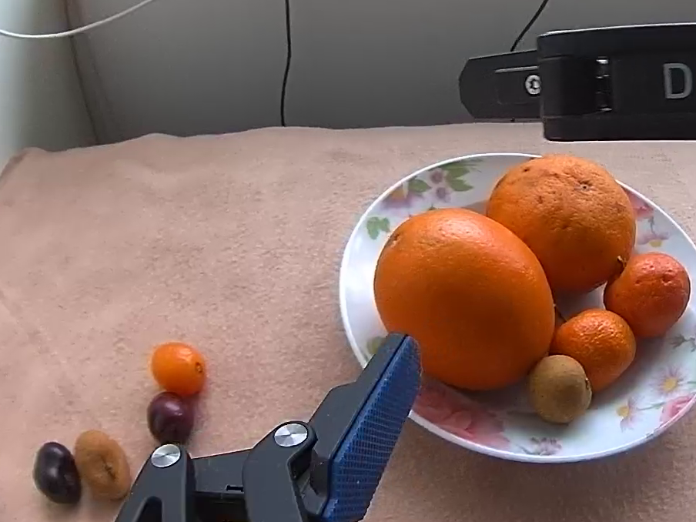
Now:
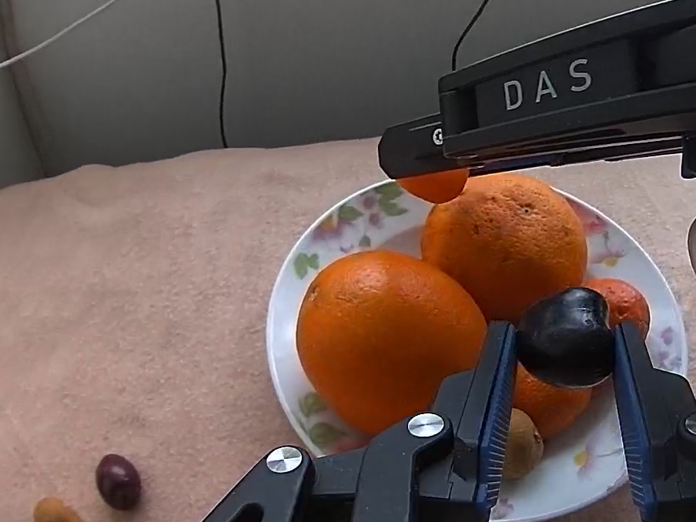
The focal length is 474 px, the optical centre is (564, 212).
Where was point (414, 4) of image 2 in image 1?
[474, 6]
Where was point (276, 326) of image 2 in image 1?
[349, 276]
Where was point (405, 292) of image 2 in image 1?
[482, 241]
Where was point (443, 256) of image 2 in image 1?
[510, 222]
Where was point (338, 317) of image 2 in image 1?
[420, 258]
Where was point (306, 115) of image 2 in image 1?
[364, 104]
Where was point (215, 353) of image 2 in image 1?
[280, 305]
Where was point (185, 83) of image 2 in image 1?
[248, 66]
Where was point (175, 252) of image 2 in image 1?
[243, 214]
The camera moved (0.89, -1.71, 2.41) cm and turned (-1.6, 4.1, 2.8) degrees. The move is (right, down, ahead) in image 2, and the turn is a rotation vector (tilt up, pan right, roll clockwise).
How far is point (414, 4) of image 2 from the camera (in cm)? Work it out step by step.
Same point in image 1: (474, 6)
Lens distortion: too large to triangulate
Depth: about 37.8 cm
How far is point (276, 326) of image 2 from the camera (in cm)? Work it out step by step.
Same point in image 1: (349, 276)
Lens distortion: too large to triangulate
Depth: about 15.9 cm
